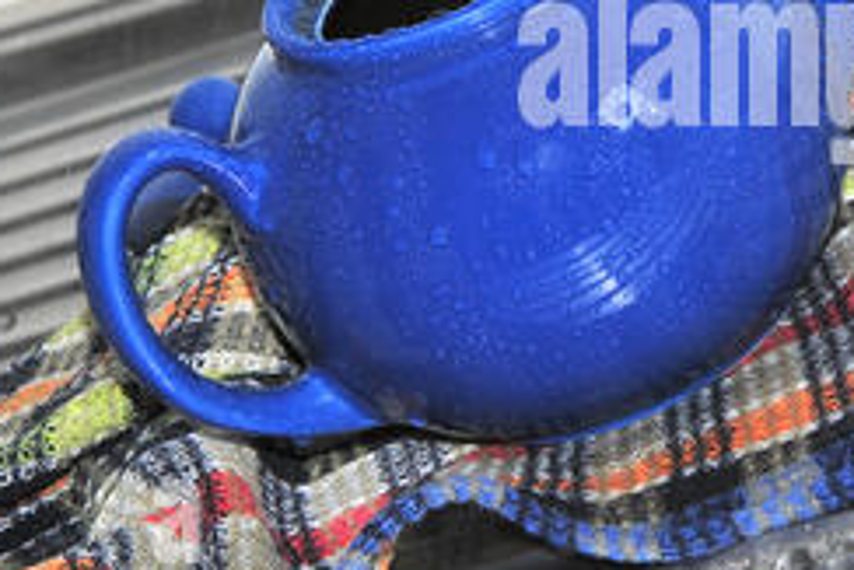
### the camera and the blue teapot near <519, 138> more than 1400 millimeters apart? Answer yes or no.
no

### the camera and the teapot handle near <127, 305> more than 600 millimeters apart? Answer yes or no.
yes

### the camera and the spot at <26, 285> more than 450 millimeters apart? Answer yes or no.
yes

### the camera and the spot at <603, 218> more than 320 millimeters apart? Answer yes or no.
yes

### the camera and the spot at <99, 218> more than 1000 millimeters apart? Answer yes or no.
no

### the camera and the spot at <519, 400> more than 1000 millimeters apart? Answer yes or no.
no

